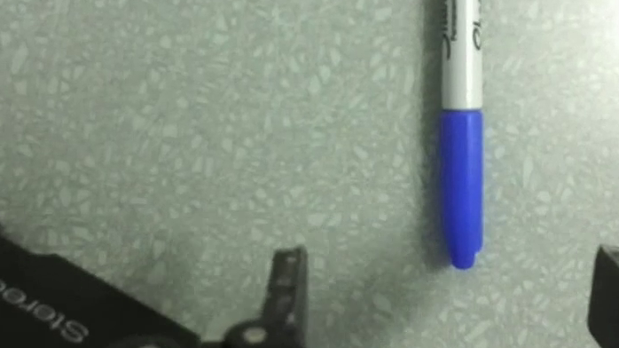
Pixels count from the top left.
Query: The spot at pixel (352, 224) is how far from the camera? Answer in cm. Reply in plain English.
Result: Approximately 21.8 cm.
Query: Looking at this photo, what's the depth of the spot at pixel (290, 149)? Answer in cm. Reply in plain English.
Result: Roughly 21.4 cm.
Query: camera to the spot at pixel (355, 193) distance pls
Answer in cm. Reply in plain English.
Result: About 21.6 cm.
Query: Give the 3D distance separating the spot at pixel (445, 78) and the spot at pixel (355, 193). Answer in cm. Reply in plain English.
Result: Straight line: 4.7 cm.
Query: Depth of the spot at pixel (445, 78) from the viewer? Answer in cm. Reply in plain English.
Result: Depth: 20.7 cm.
